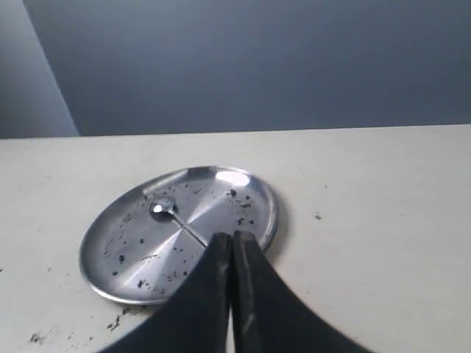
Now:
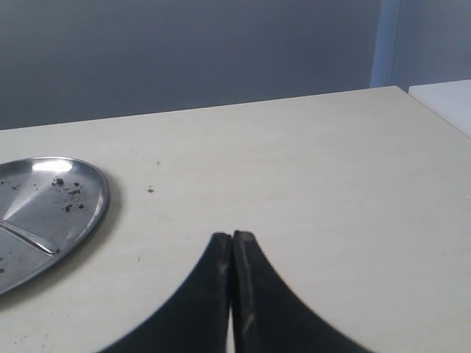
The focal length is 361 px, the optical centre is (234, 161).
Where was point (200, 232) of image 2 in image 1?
[374, 279]
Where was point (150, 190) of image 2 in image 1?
[317, 217]
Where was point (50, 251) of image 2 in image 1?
hidden
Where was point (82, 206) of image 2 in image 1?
[252, 221]
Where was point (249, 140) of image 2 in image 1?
[434, 175]
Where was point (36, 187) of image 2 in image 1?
[213, 195]
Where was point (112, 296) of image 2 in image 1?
hidden
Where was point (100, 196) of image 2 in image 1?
[271, 215]
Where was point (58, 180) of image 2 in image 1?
[232, 191]
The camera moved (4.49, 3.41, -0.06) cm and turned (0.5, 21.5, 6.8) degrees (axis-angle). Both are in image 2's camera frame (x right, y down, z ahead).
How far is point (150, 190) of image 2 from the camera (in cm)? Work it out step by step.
Match in image 1: (317, 217)
Lens distortion: small
Corrected for the turn = (317, 217) rotated by (-0.5, -21.5, -6.8) degrees = (186, 217)
Shift in x = 186 - 150 = 36 px
Pixels from centre = 186 - 234 = -48 px
Depth = (focal length * move right - pixels from centre * move ahead) / shift = (361 * 4.49 - (-48) * (-0.06)) / 36 = (1620.89 - 2.88) / 36 = 1618.01 / 36 = 44.9 cm
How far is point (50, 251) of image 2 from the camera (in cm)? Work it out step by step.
Match in image 1: hidden, so can't triangulate
Depth ~ 37.4 cm
